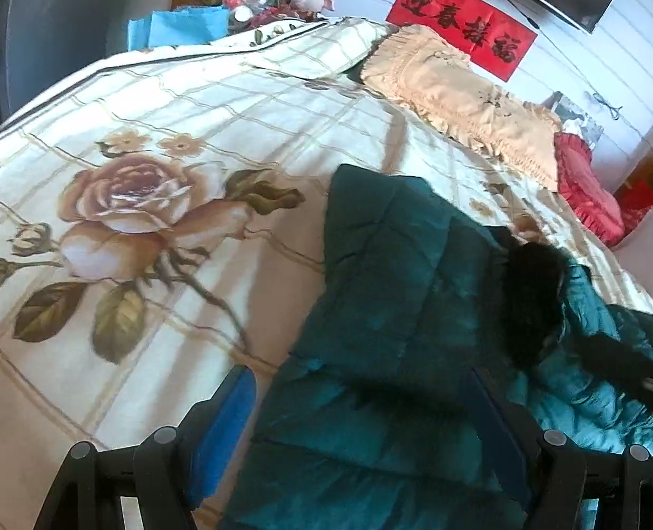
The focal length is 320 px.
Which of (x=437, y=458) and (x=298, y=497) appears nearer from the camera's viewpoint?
(x=298, y=497)

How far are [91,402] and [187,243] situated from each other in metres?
0.137

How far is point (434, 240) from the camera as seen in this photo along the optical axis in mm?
224

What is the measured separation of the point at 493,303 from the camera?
0.204 meters

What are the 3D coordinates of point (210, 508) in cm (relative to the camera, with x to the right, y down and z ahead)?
(-6.5, 12.3, 12.6)

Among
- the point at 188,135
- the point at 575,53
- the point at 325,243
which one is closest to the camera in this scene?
the point at 325,243

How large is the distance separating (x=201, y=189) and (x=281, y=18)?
30.28 inches

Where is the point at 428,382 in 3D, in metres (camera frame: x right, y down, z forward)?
(0.056, 0.065, 0.166)

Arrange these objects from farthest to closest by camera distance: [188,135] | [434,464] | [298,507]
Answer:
1. [188,135]
2. [434,464]
3. [298,507]

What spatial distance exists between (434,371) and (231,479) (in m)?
0.129

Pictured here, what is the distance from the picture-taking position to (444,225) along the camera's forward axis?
23.9 centimetres

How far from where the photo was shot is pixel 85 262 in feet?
0.645

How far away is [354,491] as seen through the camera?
12.8 centimetres

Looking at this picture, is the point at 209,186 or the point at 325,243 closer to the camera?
the point at 325,243

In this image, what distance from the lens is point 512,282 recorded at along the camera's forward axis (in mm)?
209

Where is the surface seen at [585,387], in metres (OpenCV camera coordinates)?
(0.171, 0.079, 0.154)

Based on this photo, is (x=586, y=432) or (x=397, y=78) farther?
(x=397, y=78)

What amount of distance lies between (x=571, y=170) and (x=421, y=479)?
1.062 metres

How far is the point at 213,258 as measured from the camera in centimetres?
23.3

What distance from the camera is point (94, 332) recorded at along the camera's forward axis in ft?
0.551

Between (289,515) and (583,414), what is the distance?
0.205m

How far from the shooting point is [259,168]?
32.5 cm

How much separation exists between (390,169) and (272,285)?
0.811ft
